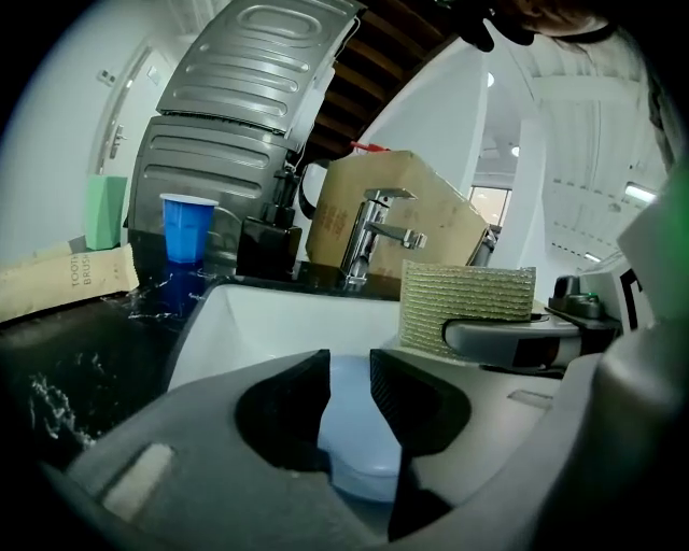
Input: How far into the scene is the spot at pixel x=362, y=121, counting from the camera? I need it in cm.
Output: 138.5
Input: How far is the spot at pixel x=362, y=121 away from the spot at pixel x=377, y=267? I need it in cm.
Output: 188.9
Input: From where this photo was taken, how far away is the spot at pixel x=377, y=267? I need it in cm.
Output: 41.1
Input: farther from camera: the spot at pixel x=451, y=248 or the spot at pixel x=244, y=277?
Output: spot at pixel x=451, y=248
Input: The spot at pixel x=259, y=159 is how far from the camera? I need it in cm.
Output: 39.6
Input: What's the depth to the spot at pixel x=366, y=309? I need it in cm.
Output: 28.6
Input: For the log: distance between the spot at pixel x=366, y=309 and the spot at pixel x=259, y=159? I need it in cm.
Output: 51.1
Input: The spot at pixel x=466, y=215 to the spot at pixel x=451, y=248, how far? I need it in cm.
Output: 11.9
